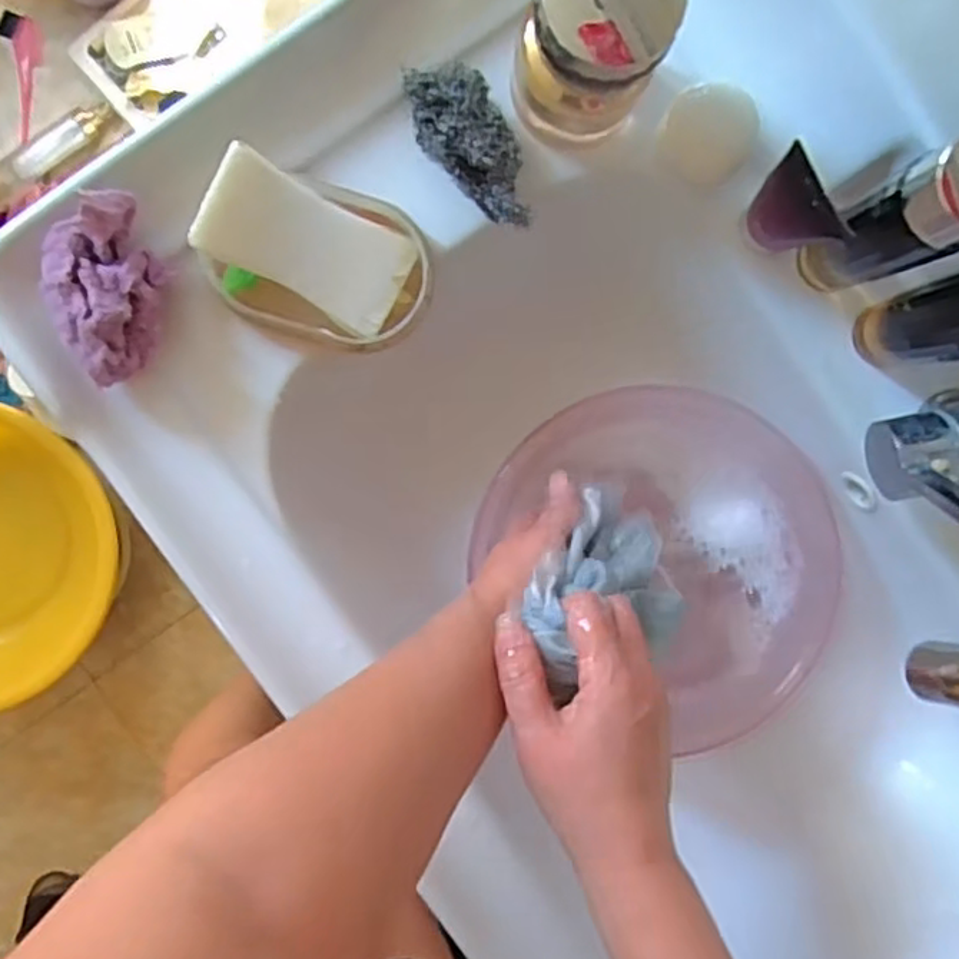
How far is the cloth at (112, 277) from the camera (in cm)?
44.4
